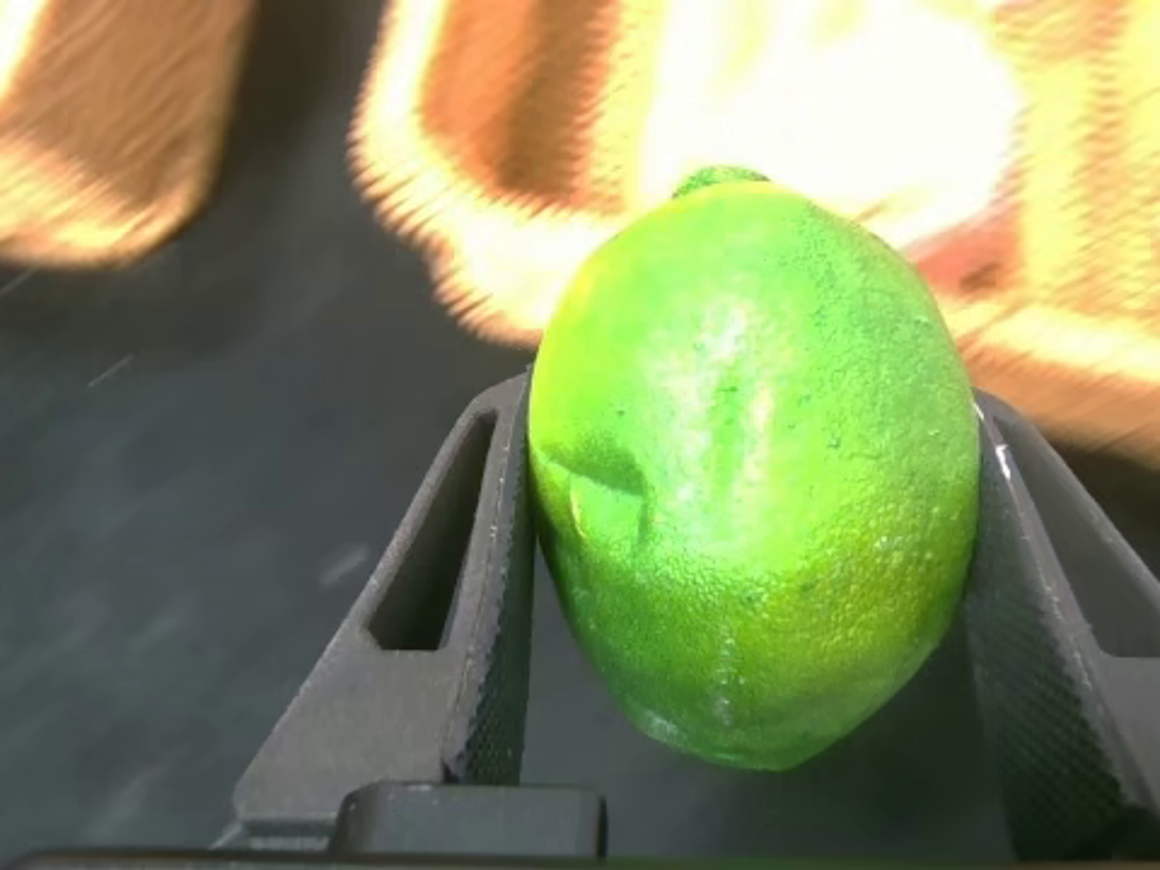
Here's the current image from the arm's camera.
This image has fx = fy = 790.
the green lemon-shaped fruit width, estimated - 6.0 cm.
